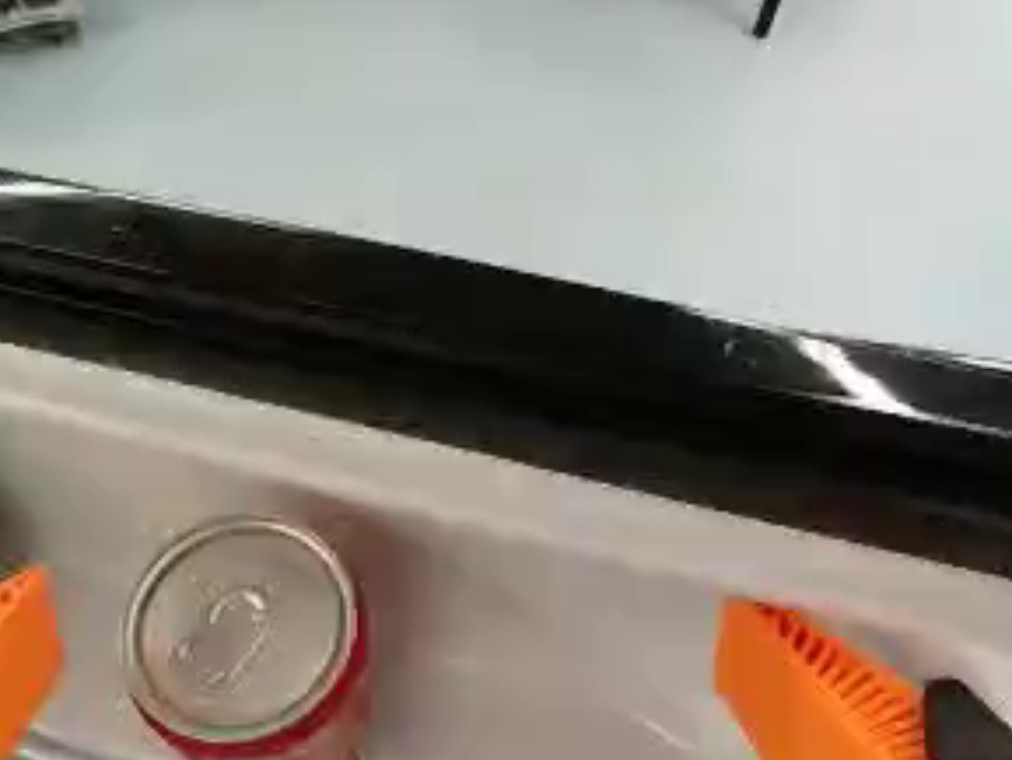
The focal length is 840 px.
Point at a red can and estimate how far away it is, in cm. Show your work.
Location: (243, 632)
Endpoints: (127, 668), (365, 668)
Apparent size = 365 - 127 = 238 px
Physical size ≈ 5.8 cm
Distance = focal length * physical size / apparent size = 840 * 5.8 / 238 = 20.5 cm
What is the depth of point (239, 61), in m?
1.548
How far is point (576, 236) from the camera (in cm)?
130.0
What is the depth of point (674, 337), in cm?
15.0
